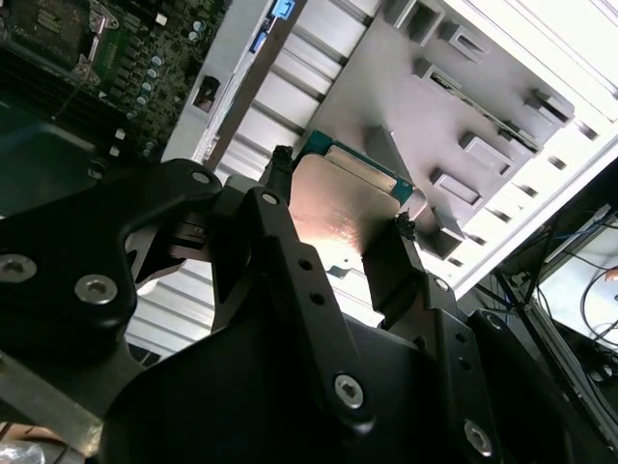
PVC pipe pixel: Not in frame
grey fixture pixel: column 454, row 107
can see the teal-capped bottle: False
